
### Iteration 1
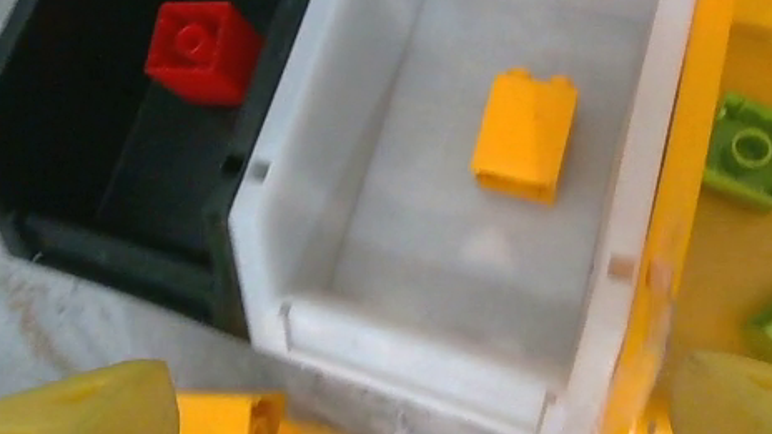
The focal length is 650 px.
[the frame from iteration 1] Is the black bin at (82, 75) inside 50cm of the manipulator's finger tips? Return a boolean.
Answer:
true

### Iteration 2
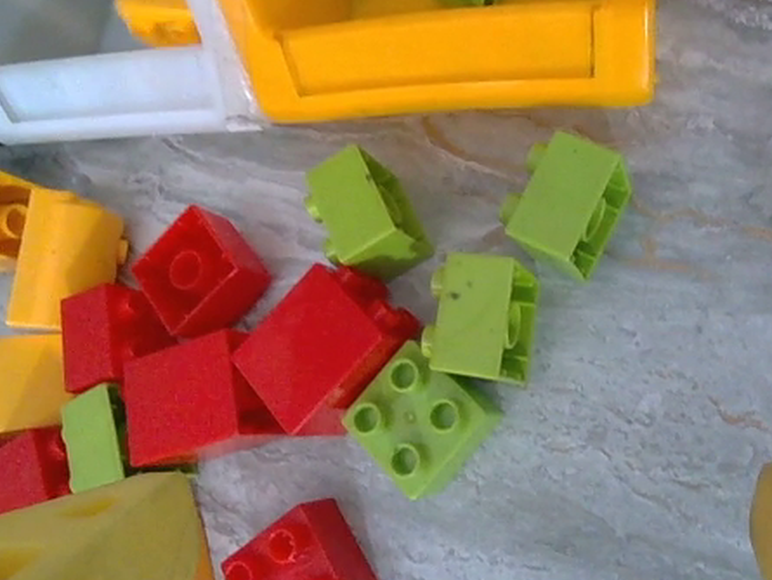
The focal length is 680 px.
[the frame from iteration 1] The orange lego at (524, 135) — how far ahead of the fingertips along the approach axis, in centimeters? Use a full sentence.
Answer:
In the gripper's forward direction, the gap from the tips to the orange lego at (524, 135) measures 14.4cm.
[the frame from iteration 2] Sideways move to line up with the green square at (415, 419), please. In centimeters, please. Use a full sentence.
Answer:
The lateral offset of the green square at (415, 419) from the gripper fingertips is 1.5cm left.
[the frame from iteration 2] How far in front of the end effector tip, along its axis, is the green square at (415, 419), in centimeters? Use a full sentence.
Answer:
Along the gripper's pointing direction, the green square at (415, 419) lies ahead of the fingertips by 7.9cm.
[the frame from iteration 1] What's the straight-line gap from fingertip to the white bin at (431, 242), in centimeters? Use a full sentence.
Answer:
From the end effector fingertips to the white bin at (431, 242) it is 17.0cm.
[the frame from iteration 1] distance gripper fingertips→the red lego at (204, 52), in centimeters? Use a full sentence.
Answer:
From the fingertips, the distance to the red lego at (204, 52) comes to 21.2cm.
